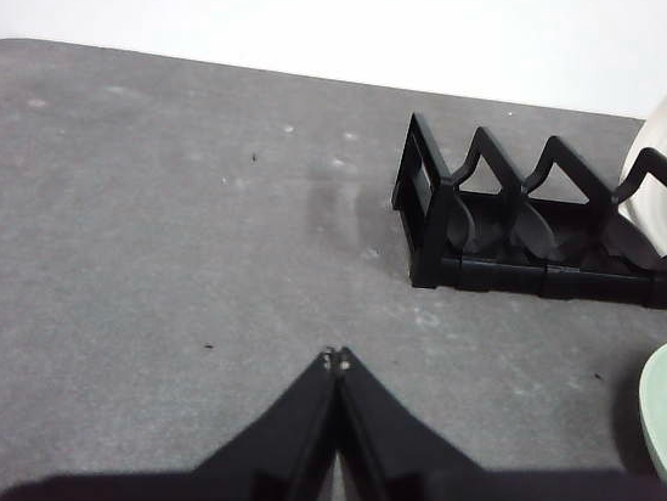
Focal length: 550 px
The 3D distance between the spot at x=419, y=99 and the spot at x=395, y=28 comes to 4 inches.
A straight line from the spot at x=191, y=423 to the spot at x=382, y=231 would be 9 inches long.
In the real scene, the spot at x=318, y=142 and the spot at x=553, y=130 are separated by 13 inches, point to point.
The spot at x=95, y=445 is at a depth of 10 inches.
